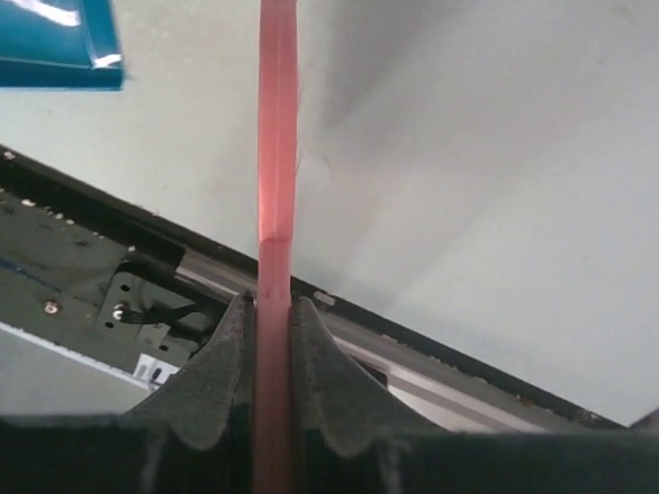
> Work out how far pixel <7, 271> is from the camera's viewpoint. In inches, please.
around 14.0in
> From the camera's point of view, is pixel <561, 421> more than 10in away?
yes
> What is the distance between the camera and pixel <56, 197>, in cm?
around 33.0cm
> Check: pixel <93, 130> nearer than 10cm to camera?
no
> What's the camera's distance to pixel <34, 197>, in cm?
around 32.8cm
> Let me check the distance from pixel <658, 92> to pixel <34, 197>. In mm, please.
around 337mm
